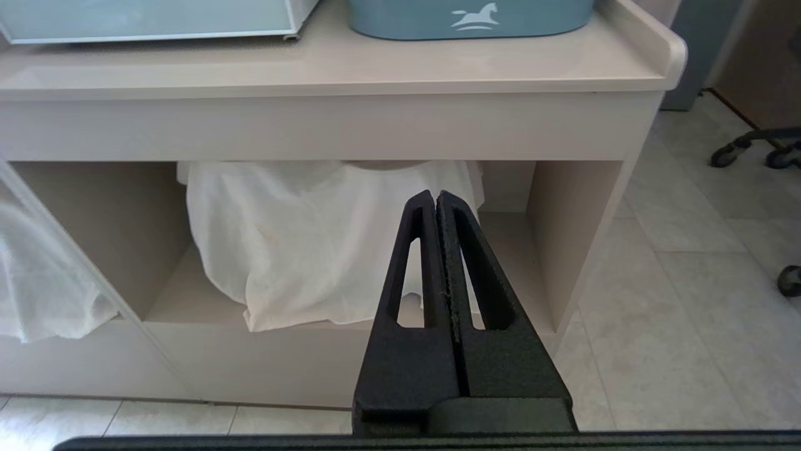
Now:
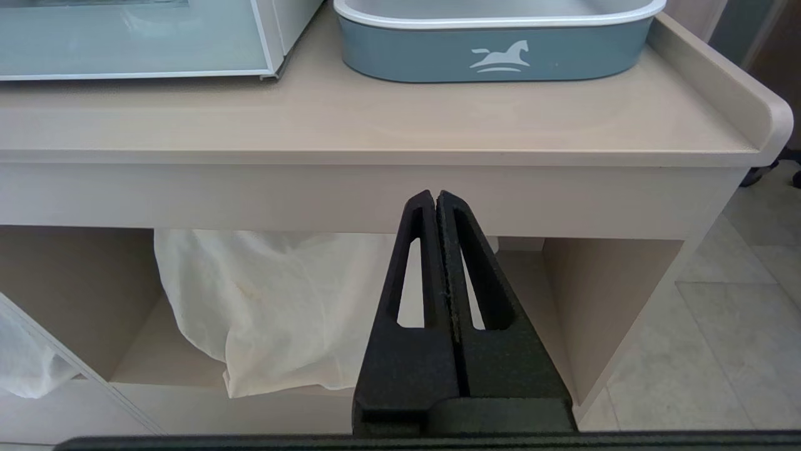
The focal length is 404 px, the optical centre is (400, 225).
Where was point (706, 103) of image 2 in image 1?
[634, 49]
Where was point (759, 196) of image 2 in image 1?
[736, 176]
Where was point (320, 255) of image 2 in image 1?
[330, 198]
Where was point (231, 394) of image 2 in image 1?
[252, 329]
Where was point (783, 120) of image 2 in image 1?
[679, 52]
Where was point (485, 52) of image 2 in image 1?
[463, 13]
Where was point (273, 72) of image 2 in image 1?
[294, 33]
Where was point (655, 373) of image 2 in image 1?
[634, 330]
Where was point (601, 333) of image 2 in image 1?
[570, 263]
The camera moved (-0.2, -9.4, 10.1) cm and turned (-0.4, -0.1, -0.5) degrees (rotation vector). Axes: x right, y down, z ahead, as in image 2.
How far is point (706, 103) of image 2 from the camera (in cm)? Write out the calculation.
Same point in image 1: (634, 49)
Lens distortion: small
Corrected for the turn = (634, 49) rotated by (0.4, 0.1, 0.5) degrees = (637, 48)
Shift in x = 637 - 706 = -69 px
Pixels from centre = 637 - 400 = 237 px
Depth = (focal length * move right - pixels from centre * move ahead) / shift = (404 * (-0.2) - 237 * 10.1) / (-69) = (-80.8 - 2393.7) / (-69) = -2474.5 / (-69) = 35.9 cm
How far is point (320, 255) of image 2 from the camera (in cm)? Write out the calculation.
Same point in image 1: (330, 198)
Lens distortion: small
Corrected for the turn = (330, 198) rotated by (0.4, 0.1, 0.5) degrees = (331, 195)
Shift in y = 195 - 255 = -60 px
Pixels from centre = 195 - 225 = -30 px
Depth = (focal length * move down - pixels from centre * move ahead) / shift = (404 * (-9.4) - (-30) * 10.1) / (-60) = (-3797.6 - (-303)) / (-60) = -3494.6 / (-60) = 58.2 cm
